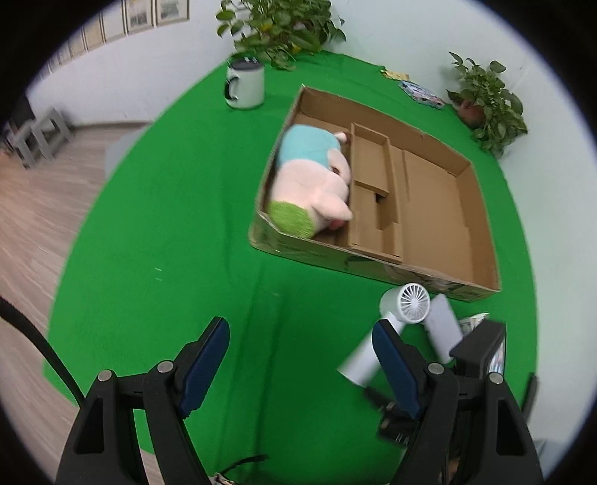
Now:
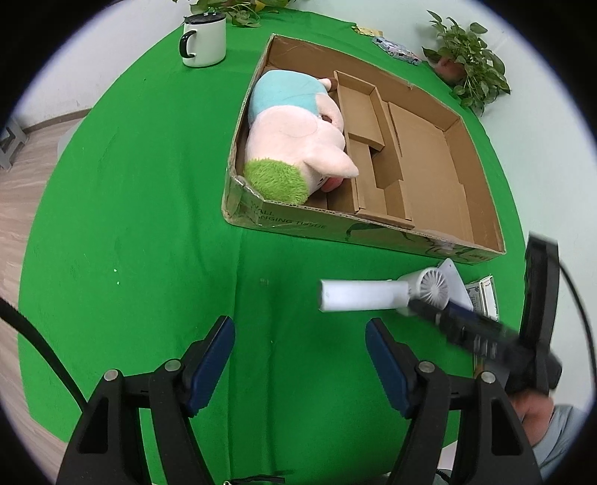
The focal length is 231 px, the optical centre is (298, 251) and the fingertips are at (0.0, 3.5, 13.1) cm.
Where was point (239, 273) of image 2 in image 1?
[257, 286]
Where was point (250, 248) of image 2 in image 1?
[268, 268]
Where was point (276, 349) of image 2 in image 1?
[278, 348]
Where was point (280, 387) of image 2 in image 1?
[276, 381]
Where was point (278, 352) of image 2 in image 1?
[279, 351]
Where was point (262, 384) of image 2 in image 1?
[261, 376]
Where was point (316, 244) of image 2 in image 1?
[321, 271]
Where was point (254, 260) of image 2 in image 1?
[270, 277]
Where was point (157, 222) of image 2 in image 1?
[197, 238]
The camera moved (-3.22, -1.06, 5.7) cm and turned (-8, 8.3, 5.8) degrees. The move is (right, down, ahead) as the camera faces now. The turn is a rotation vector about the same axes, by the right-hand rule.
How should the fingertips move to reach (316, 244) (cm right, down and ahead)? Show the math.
In image 1: (321, 271)
Lens distortion: small
With the camera's turn undone = (321, 271) rotated by (8, -8.3, -5.8) degrees = (288, 238)
Shift in x = 288 - 316 = -28 px
Pixels from centre = 288 - 298 = -10 px
Depth = (focal length * move right - pixels from centre * move ahead) / shift = (231 * (-3.22) - (-10) * 5.7) / (-28) = (-743.82 - (-57)) / (-28) = -686.82 / (-28) = 24.5 cm
Right of the camera = (x - centre x) * depth / focal length = (316 - 298) * 24.5 / 231 = 1.9 cm
Down from the camera = (y - centre y) * depth / focal length = (244 - 251) * 24.5 / 231 = -0.7 cm
Offset = (right, down, depth) - fingertips = (1.9, -0.7, 24.5) - (0.0, 3.5, 13.1) = (1.9, -4.2, 11.4) cm
Would closing now pinch that exact spot? no
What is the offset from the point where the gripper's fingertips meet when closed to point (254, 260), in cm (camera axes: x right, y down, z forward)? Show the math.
In image 1: (270, 277)
Lens distortion: small
With the camera's turn undone = (270, 277) rotated by (8, -8.3, -5.8) degrees = (237, 249)
Shift in x = 237 - 254 = -17 px
Pixels from centre = 237 - 298 = -61 px
Depth = (focal length * move right - pixels from centre * move ahead) / shift = (231 * (-3.22) - (-61) * 5.7) / (-17) = (-743.82 - (-347.7)) / (-17) = -396.12 / (-17) = 23.3 cm
Right of the camera = (x - centre x) * depth / focal length = (254 - 298) * 23.3 / 231 = -4.4 cm
Down from the camera = (y - centre y) * depth / focal length = (260 - 251) * 23.3 / 231 = 0.9 cm
Offset = (right, down, depth) - fingertips = (-4.4, 0.9, 23.3) - (0.0, 3.5, 13.1) = (-4.4, -2.6, 10.2) cm
Would closing now pinch that exact spot? no
